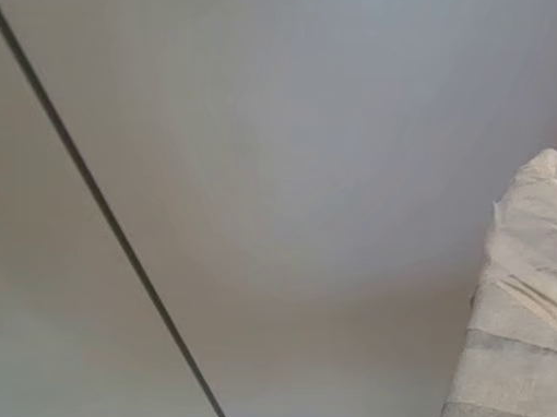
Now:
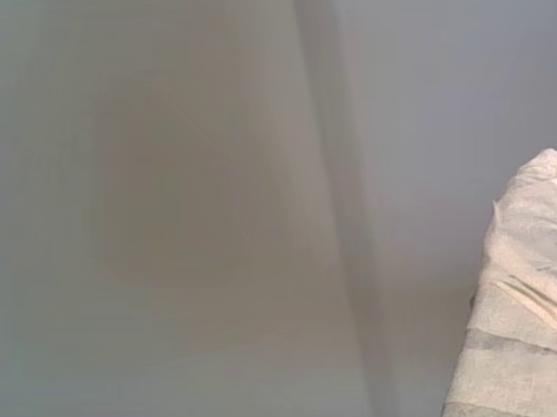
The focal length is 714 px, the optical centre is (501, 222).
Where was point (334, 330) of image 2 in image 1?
[154, 386]
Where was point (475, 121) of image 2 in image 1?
[273, 138]
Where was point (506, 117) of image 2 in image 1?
[312, 128]
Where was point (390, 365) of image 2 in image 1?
[234, 409]
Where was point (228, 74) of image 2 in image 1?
out of view
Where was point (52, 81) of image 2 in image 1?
out of view
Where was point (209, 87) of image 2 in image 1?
out of view
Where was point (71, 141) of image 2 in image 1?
out of view
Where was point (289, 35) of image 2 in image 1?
out of view
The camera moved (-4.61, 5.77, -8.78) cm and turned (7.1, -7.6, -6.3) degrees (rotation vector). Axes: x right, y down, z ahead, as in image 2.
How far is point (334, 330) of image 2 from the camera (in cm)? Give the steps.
Match in image 1: (154, 386)
Lens distortion: small
Corrected for the turn = (154, 386) rotated by (-7.1, 7.6, 6.3) degrees = (235, 437)
Disparity in y = 437 - 330 = 107 px
Pixels from centre = 437 - 222 = 215 px
Depth = (focal length * move down - pixels from centre * move ahead) / disparity = (714 * 5.77 - 215 * (-8.78)) / 107 = (4119.78 - (-1887.7)) / 107 = 6007.48 / 107 = 56.1 cm
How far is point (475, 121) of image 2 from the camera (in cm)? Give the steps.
Match in image 1: (273, 138)
Lens distortion: small
Corrected for the turn = (273, 138) rotated by (-7.1, 7.6, 6.3) degrees = (380, 210)
Disparity in x = 380 - 475 = -95 px
Pixels from centre = 380 - 501 = -121 px
Depth = (focal length * move right - pixels from centre * move ahead) / disparity = (714 * (-4.61) - (-121) * (-8.78)) / (-95) = (-3291.54 - 1062.38) / (-95) = -4353.92 / (-95) = 45.8 cm
